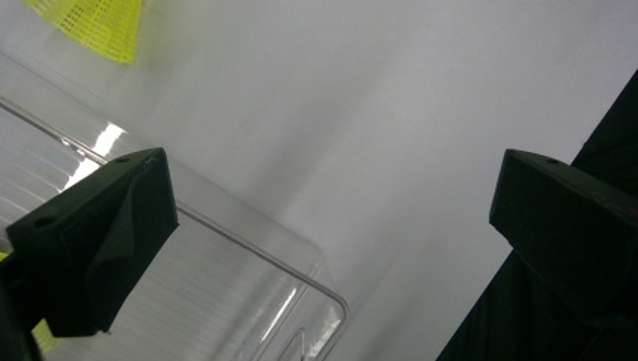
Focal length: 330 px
Q: Find the depth of the surface at (331, 161). A rough figure will do.
A: 205 millimeters
Q: Of the two, the surface at (176, 62) and the surface at (455, 253), which one is farther back?
A: the surface at (455, 253)
Q: Who's farther from the camera here, the surface at (306, 20) or the surface at (516, 300)?
A: the surface at (516, 300)
Q: How long would a straight line from the surface at (331, 161) to the surface at (373, 24) be? A rough figure will do.
A: 88 millimeters
Q: Tell me the distance from the camera to the surface at (373, 24). A rough figure will do.
A: 199 millimeters
Q: I need to know if the surface at (318, 203) is closer than 100 millimeters to the camera.
A: no
